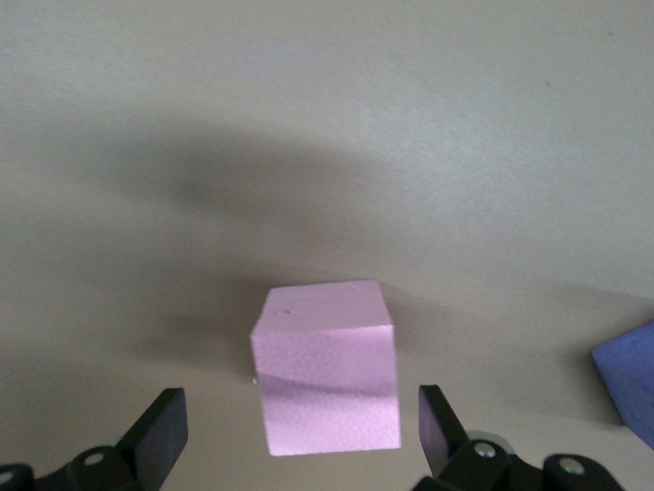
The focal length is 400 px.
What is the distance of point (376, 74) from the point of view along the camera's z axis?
0.658ft

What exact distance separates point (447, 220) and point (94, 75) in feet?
0.66

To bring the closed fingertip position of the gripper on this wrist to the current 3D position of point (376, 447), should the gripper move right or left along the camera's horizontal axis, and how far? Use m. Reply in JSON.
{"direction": "right", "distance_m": 0.032}

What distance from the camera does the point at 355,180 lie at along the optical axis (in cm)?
21.2

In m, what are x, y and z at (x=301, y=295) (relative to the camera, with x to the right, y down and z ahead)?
(-0.014, 0.025, 0.210)

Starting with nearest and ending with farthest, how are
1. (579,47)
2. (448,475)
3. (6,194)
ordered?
1. (448,475)
2. (579,47)
3. (6,194)

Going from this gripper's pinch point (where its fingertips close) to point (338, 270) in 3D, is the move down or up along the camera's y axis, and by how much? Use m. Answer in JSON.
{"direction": "up", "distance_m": 0.047}

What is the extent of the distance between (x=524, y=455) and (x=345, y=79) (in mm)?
248

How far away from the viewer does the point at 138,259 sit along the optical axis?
223 millimetres

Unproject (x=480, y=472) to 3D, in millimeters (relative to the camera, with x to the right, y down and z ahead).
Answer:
(37, 54, 95)

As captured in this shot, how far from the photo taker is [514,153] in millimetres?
208

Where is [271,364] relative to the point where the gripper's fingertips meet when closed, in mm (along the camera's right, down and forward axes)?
(-14, -9, 7)

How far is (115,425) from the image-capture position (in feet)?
0.81

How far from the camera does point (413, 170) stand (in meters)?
0.21

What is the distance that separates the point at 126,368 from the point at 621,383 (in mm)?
280

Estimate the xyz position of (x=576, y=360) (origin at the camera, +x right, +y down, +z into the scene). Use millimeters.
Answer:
(146, 67, 231)

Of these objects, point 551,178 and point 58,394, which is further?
point 58,394

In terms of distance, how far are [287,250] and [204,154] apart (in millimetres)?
67

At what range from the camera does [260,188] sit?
214 mm

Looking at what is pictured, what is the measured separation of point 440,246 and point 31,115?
231mm

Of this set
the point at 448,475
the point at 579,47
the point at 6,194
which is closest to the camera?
the point at 448,475

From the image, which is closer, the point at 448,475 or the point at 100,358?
the point at 448,475

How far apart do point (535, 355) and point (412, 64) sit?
17.8 centimetres

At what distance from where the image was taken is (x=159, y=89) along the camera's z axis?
0.20 metres

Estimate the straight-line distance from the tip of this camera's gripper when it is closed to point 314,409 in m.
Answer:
0.02

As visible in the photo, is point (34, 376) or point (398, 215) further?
point (34, 376)

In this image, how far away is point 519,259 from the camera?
0.720 ft
